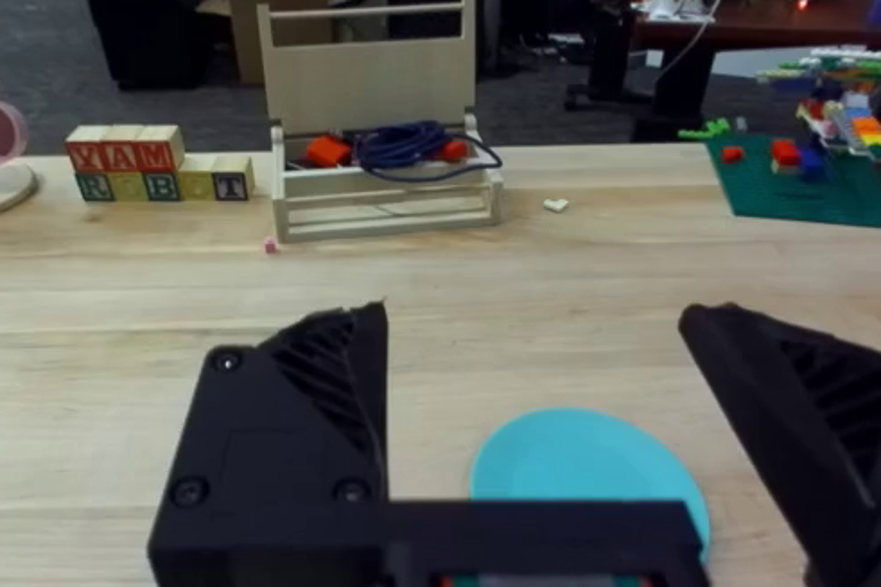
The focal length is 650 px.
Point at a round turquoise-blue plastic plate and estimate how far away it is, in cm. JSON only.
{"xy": [566, 453], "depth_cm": 35.3}
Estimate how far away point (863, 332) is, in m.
0.432
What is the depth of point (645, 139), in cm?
153.8
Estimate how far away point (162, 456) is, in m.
0.361
